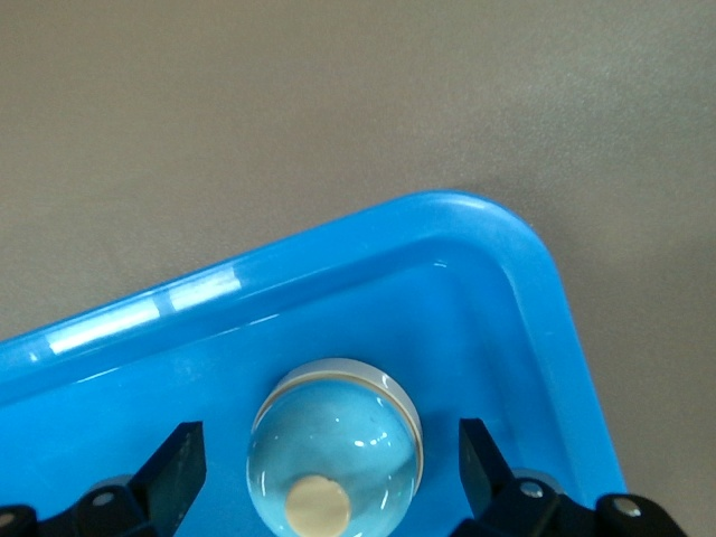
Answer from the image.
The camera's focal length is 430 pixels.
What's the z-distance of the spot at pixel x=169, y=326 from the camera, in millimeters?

141 mm.

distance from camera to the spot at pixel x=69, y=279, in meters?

0.175 m.

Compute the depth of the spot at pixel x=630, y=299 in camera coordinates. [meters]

0.154 m.

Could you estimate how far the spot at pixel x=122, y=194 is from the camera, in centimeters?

17.0 cm.

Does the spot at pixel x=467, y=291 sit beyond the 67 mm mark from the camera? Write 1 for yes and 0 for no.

1

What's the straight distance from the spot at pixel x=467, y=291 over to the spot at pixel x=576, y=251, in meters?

0.042 m.

